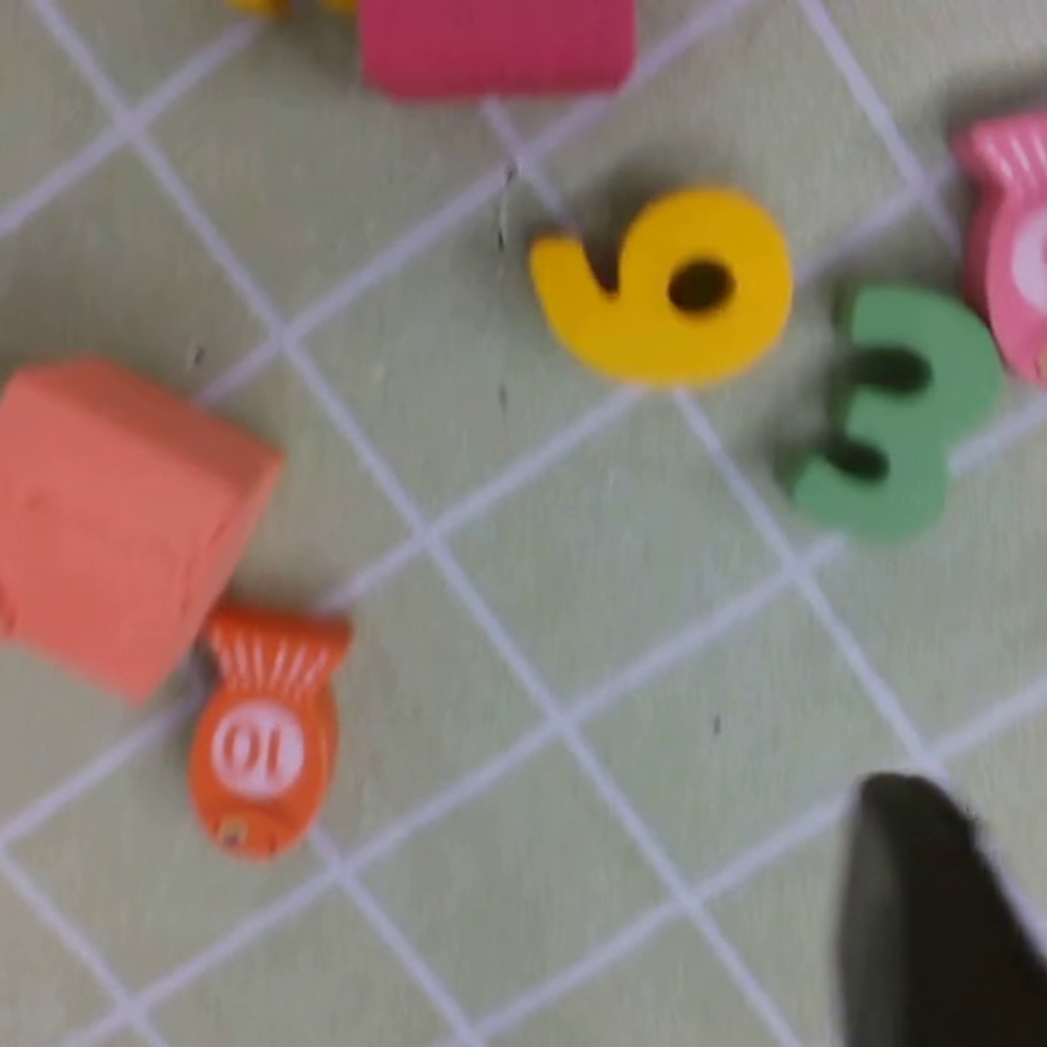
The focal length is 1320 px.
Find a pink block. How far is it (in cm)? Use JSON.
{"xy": [496, 44], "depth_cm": 17.3}
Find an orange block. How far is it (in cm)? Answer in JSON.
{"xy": [101, 524], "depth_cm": 18.6}
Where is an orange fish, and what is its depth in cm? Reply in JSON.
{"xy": [262, 731], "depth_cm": 21.7}
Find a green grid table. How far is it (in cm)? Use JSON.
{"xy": [467, 871], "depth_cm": 23.4}
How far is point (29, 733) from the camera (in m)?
0.231
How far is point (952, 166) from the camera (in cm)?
20.8
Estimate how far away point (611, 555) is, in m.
0.222
